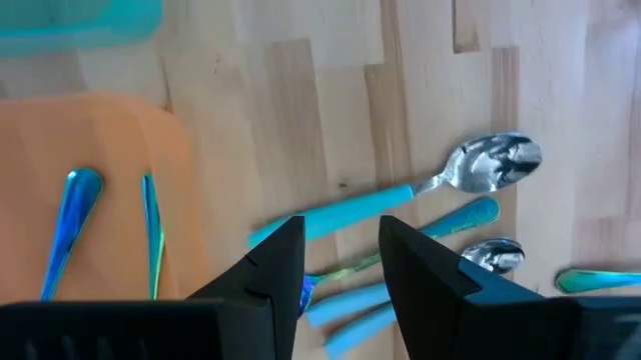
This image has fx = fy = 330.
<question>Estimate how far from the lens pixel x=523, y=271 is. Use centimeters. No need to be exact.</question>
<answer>24</answer>
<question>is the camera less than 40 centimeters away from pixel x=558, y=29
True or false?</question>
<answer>True.</answer>
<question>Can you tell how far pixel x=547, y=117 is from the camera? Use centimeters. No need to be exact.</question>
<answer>22</answer>
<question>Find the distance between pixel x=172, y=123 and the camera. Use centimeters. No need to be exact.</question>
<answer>20</answer>
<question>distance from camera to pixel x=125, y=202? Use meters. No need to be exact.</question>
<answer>0.21</answer>
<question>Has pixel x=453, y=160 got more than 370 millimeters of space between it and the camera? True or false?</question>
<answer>False.</answer>
